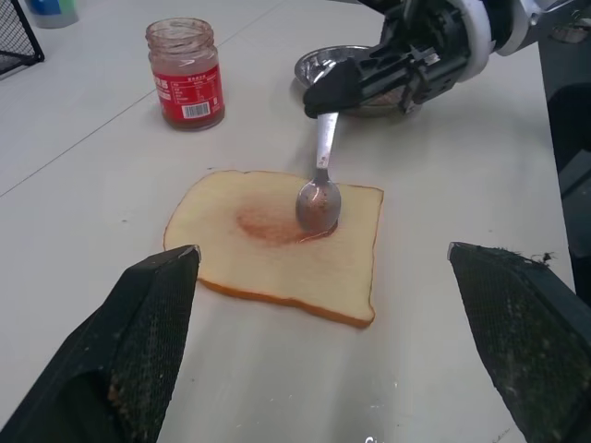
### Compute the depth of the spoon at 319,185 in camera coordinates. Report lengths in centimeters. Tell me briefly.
23.2 centimeters.

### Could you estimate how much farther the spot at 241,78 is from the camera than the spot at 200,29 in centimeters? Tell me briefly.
11.0 centimeters.

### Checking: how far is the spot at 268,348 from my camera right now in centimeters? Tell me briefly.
18.8 centimeters from the camera.

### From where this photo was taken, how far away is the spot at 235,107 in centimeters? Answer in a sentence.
It's 35.4 centimeters away.

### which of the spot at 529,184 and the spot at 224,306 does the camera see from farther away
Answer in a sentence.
I think the spot at 529,184.

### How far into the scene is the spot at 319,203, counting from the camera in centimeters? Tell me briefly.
Roughly 22.7 centimeters from the viewpoint.

